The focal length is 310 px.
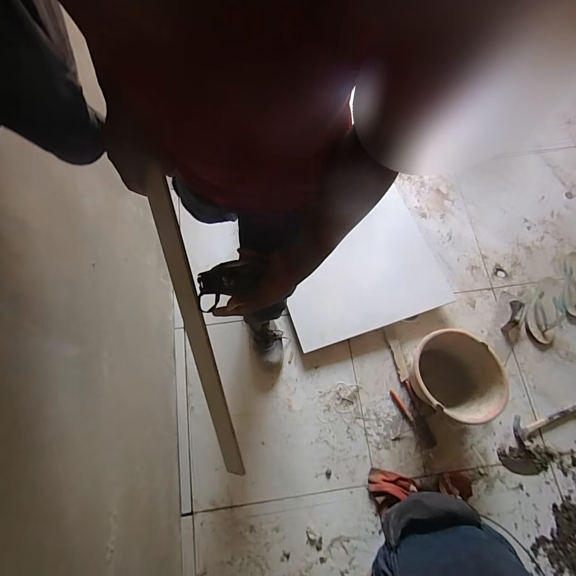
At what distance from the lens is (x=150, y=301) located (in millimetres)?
1028

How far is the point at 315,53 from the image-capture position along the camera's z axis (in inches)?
14.58

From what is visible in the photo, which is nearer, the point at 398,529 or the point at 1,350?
the point at 1,350

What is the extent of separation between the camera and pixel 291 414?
1.152 metres

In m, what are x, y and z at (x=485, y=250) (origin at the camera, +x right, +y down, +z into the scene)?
(0.893, -0.170, 1.421)

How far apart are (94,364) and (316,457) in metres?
0.811

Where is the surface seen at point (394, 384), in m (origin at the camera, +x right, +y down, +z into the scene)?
(0.403, 0.365, 1.191)

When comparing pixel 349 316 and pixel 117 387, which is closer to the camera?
pixel 117 387

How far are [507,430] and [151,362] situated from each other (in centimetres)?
130.1

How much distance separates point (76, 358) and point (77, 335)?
0.045 meters

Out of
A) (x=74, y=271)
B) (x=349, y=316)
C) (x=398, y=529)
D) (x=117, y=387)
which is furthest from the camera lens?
(x=349, y=316)

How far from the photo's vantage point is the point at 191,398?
1.170 m

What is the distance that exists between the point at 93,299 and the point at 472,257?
1.437 m

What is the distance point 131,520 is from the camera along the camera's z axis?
2.422 feet

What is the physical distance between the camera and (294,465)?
1.100m

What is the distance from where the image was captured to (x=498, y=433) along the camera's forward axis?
3.821 feet

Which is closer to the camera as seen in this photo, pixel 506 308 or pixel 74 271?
pixel 74 271

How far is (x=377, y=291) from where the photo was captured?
130.3 cm

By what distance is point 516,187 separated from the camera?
1.635m

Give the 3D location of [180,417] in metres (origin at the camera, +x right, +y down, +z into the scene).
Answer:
(-0.389, 0.469, 1.140)

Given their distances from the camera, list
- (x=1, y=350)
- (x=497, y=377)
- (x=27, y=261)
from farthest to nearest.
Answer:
(x=497, y=377) → (x=27, y=261) → (x=1, y=350)

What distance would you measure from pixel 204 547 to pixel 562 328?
161.4cm

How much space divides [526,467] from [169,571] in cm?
124.1
